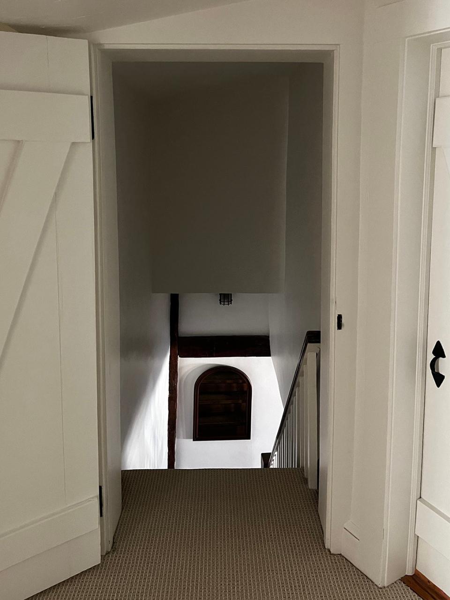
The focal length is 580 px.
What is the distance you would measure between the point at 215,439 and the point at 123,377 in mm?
3779

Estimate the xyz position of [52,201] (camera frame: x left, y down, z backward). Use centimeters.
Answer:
(63, -36, -212)

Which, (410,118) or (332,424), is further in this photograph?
(332,424)

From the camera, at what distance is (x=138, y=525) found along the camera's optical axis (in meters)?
2.73

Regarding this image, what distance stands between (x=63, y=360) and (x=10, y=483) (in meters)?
0.49

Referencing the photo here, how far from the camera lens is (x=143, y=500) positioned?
2959 millimetres

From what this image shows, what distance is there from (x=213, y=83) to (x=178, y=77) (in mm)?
356

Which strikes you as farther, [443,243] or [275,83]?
[275,83]

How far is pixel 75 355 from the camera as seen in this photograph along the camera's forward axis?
7.41 feet

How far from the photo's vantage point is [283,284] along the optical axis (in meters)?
5.14

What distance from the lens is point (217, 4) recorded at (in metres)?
2.17

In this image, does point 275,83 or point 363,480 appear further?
point 275,83

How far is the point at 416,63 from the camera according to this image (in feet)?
6.64

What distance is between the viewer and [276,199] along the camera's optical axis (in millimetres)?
4828

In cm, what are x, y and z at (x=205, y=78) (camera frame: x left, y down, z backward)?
(14, -160, -418)

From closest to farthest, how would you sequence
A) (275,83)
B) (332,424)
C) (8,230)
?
(8,230) → (332,424) → (275,83)

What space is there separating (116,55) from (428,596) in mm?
2457

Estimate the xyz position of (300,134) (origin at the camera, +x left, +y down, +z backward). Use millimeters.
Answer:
(-531, -1159, -4035)

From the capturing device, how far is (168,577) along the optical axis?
236 centimetres

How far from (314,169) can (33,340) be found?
2117mm

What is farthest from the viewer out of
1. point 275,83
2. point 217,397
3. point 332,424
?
point 217,397

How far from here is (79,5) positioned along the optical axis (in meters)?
1.91

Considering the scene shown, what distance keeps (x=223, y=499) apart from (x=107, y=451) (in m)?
0.76
